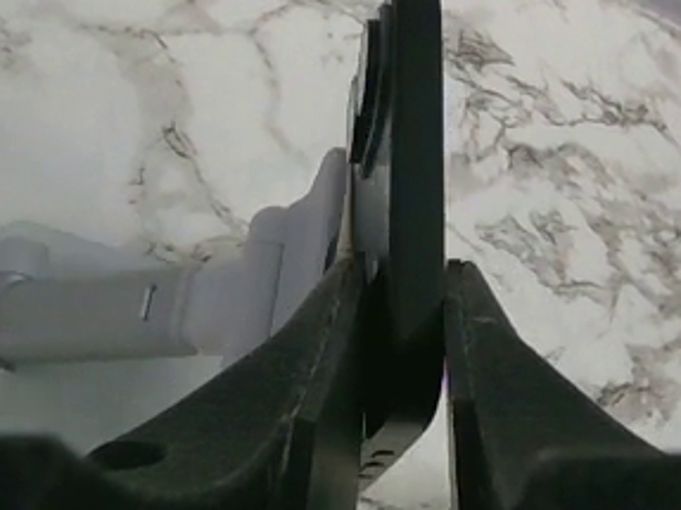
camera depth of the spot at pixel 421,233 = 128 millimetres
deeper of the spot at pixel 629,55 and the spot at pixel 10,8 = The spot at pixel 629,55
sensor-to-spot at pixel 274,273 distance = 212 millimetres
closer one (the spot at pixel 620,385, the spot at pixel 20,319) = The spot at pixel 20,319
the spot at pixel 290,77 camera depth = 359 millimetres
